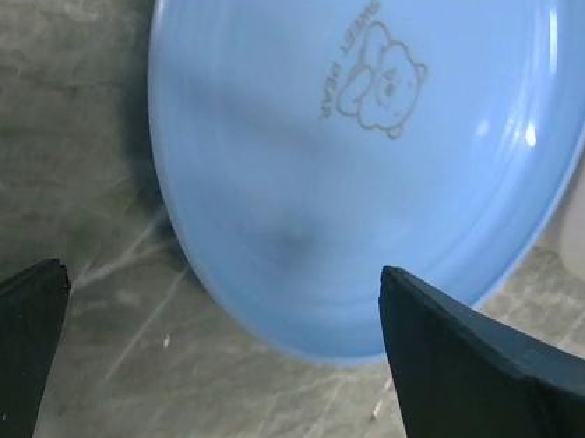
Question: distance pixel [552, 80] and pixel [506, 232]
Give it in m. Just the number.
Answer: 0.067

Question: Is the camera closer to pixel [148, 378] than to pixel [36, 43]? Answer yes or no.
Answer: no

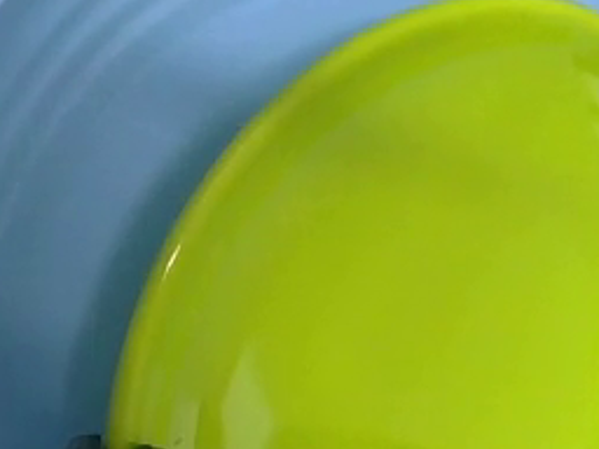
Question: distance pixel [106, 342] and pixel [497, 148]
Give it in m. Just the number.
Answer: 0.084

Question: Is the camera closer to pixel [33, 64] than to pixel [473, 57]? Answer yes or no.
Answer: yes

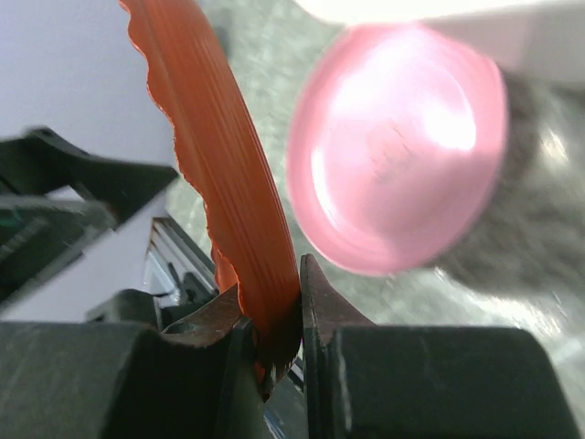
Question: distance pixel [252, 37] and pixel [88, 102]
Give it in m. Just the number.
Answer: 0.303

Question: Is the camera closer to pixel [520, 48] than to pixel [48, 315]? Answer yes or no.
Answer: yes

